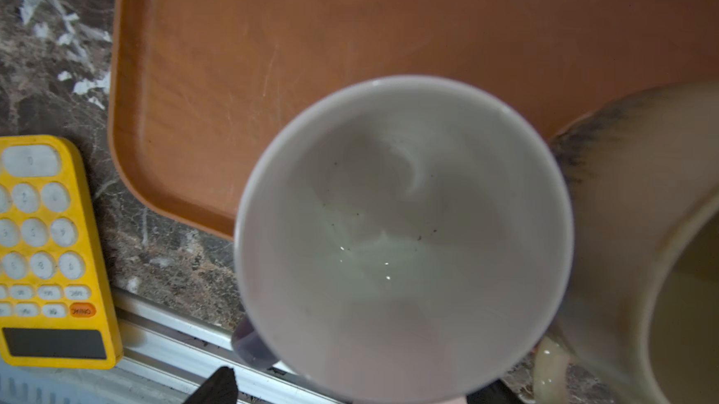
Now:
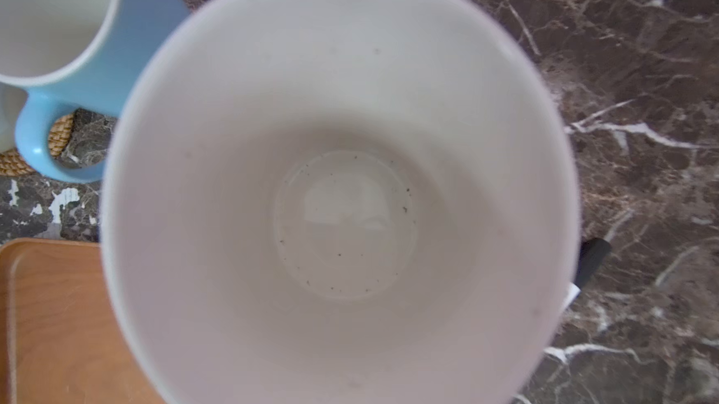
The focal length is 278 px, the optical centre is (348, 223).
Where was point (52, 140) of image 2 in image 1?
out of view
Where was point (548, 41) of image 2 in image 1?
out of view
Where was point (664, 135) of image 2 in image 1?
out of view
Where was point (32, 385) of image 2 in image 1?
[183, 8]
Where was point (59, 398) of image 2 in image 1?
[226, 45]
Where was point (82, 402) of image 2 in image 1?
[264, 63]
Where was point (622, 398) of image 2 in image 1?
out of view
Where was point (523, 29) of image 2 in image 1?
out of view
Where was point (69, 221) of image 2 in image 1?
out of view
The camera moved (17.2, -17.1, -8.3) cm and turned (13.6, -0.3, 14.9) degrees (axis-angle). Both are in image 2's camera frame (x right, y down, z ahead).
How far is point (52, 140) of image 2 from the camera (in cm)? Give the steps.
Match in image 1: out of view, so can't triangulate
Depth ≈ 22.3 cm
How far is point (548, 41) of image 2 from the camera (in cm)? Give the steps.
Match in image 1: out of view, so can't triangulate
Depth ≈ 21.0 cm
